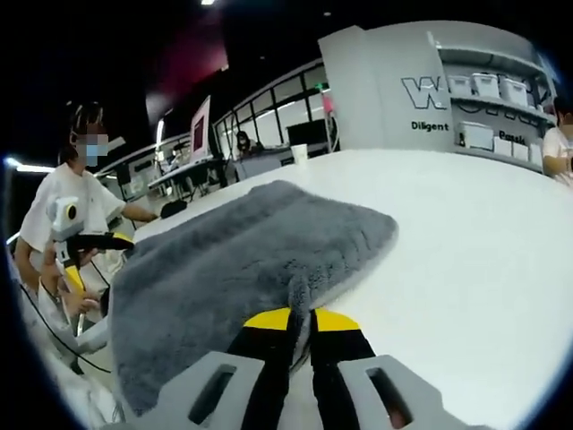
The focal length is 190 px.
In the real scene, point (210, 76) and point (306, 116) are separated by 138.2 inches, point to point.
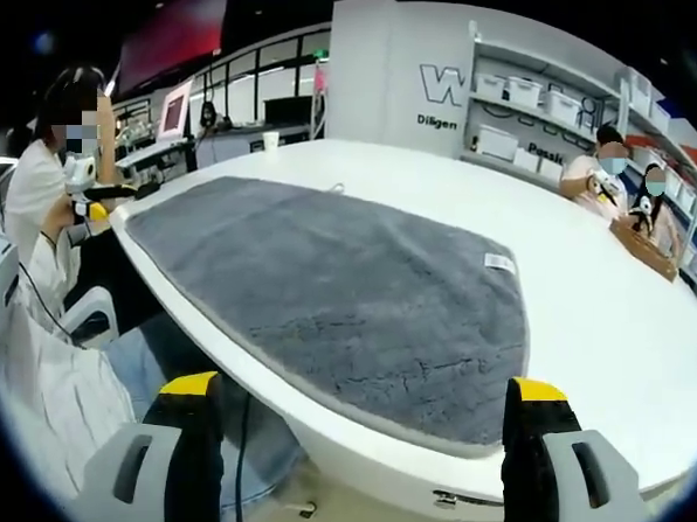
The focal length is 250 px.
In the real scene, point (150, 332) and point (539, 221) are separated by 35.3 inches, point to point.
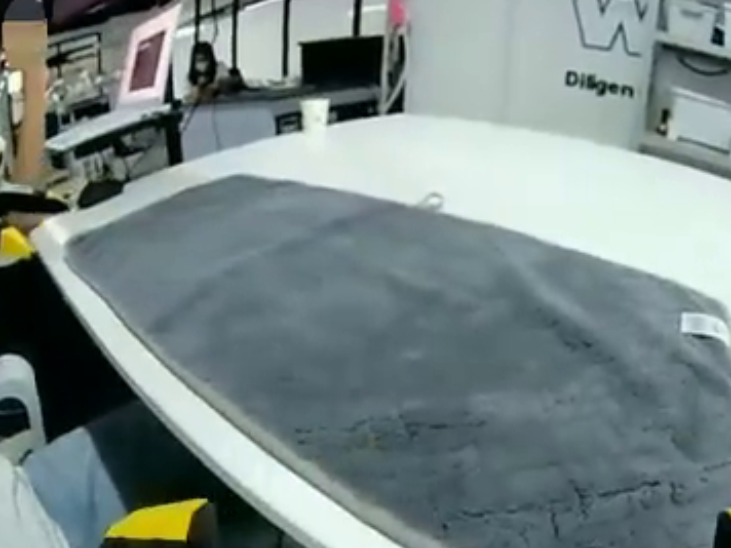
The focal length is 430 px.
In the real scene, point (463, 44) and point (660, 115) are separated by 53.8 inches, point to point.
